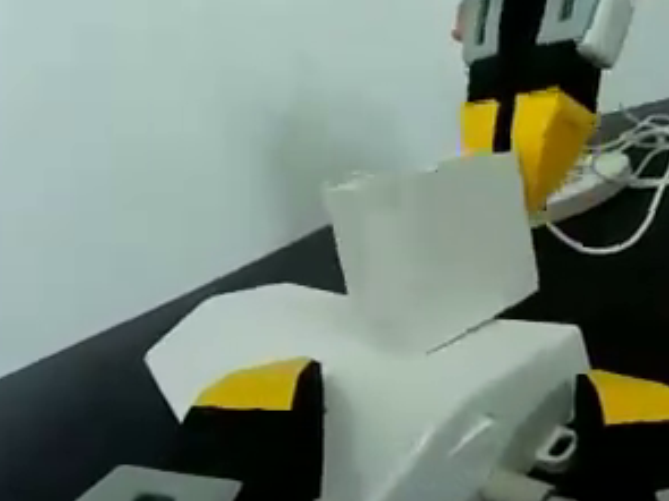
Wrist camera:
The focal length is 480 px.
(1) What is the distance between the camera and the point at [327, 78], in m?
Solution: 0.632 m
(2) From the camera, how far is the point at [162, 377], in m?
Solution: 0.211 m
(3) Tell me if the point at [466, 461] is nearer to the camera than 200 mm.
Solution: yes
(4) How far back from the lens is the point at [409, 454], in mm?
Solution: 99 mm
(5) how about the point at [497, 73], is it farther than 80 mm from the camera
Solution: yes
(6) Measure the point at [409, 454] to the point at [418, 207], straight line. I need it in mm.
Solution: 68 mm
